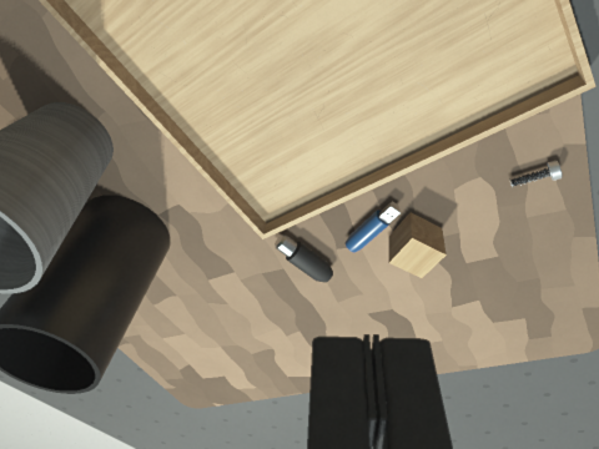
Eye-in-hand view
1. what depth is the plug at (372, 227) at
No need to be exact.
Estimated at 30 centimetres.
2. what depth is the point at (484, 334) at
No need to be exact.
Estimated at 38 centimetres.
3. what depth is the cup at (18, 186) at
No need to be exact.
Estimated at 22 centimetres.
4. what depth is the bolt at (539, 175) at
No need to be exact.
Estimated at 27 centimetres.
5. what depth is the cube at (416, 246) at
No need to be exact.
Estimated at 29 centimetres.
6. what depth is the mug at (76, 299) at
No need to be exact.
Estimated at 27 centimetres.
